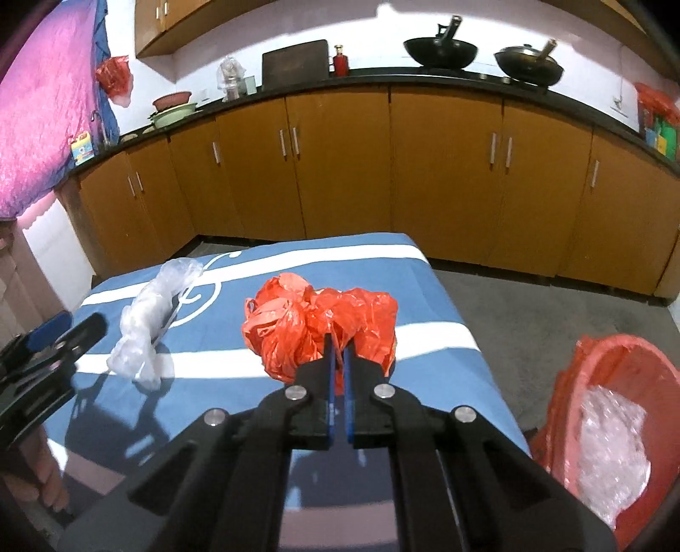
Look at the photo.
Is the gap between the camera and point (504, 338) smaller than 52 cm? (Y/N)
N

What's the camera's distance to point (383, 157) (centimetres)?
82.8 cm

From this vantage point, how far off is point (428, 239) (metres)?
0.973 m

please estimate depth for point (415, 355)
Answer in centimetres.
18.8 cm

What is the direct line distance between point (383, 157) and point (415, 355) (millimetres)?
804 mm

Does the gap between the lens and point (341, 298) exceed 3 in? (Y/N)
Y

